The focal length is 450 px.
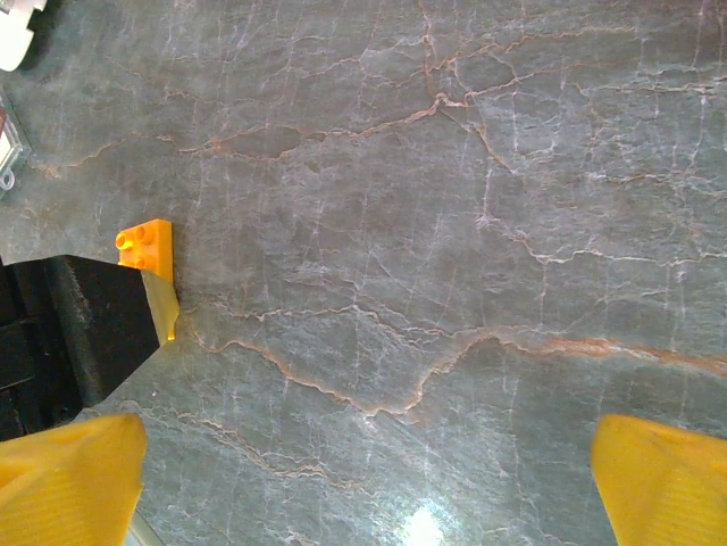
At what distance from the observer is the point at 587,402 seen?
0.462 feet

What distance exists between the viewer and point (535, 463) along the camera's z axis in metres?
0.145

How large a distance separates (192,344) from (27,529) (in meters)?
0.166

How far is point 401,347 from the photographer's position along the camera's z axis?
0.172 m

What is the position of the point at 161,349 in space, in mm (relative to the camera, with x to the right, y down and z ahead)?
(-109, 43, 234)

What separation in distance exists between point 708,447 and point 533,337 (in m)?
0.076

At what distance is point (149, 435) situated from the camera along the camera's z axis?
230 millimetres

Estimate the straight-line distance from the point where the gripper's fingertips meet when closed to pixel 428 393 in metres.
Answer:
0.076

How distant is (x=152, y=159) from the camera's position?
10.14 inches

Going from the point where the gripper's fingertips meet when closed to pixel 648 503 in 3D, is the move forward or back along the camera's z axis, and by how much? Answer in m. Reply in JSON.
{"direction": "back", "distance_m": 0.017}

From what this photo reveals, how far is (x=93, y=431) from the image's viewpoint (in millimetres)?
80

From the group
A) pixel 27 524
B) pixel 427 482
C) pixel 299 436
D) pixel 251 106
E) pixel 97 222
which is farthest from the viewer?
pixel 97 222

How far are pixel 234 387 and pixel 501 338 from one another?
125 millimetres

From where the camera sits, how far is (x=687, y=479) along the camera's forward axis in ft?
0.220

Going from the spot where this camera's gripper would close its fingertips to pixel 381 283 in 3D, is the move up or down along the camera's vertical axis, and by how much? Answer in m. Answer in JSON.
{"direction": "up", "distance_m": 0.029}

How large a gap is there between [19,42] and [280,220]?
275mm

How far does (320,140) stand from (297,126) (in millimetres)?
17

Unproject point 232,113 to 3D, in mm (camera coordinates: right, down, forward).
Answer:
(-71, -82, 232)

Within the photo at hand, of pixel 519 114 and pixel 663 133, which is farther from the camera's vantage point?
pixel 519 114

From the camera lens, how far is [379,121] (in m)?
0.190

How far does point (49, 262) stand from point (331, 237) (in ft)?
0.355

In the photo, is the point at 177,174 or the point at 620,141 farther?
the point at 177,174

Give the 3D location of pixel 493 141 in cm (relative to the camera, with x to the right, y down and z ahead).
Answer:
(4.7, -4.8, 16.6)

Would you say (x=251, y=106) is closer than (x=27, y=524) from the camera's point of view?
No

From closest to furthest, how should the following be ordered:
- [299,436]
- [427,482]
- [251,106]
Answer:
[427,482] < [299,436] < [251,106]

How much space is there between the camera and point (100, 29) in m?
0.302

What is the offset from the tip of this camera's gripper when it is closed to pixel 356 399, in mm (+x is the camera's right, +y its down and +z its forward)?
(-5, 17, 85)
